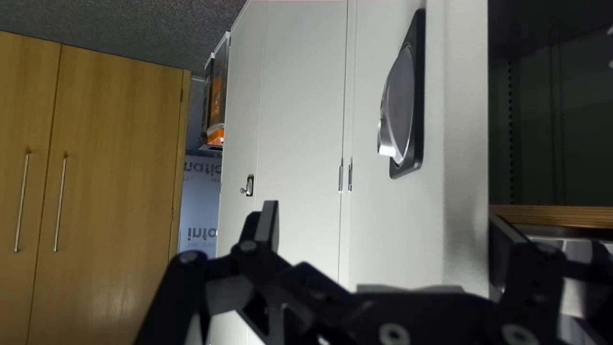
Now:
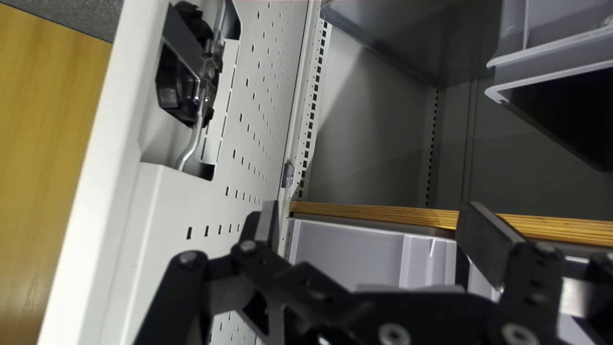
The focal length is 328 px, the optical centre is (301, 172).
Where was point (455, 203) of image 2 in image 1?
[546, 185]
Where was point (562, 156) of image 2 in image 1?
out of view
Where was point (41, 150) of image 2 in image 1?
[115, 173]
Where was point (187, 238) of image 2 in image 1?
hidden
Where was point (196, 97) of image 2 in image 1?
moved
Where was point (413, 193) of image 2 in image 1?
[494, 178]
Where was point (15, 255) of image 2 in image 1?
[107, 271]
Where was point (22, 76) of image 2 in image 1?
[91, 108]
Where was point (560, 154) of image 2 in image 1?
out of view
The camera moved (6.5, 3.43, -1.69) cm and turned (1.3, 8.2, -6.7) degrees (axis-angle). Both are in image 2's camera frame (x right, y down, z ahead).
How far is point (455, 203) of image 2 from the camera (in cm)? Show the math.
Match in image 1: (546, 185)
Lens distortion: small
Without the rotation = (546, 185) rotated by (-1.3, -8.2, 6.7) degrees = (477, 214)
Shift in x = 477 - 455 = 22 px
Pixels from centre = 477 - 301 = 176 px
Depth = (focal length * move right - pixels from centre * move ahead) / shift = (328 * 6.5 - 176 * (-1.69)) / 22 = (2132 - (-297.44)) / 22 = 2429.44 / 22 = 110.4 cm
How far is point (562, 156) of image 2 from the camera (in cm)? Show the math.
Match in image 1: out of view, so can't triangulate
Estimated depth: about 90.2 cm
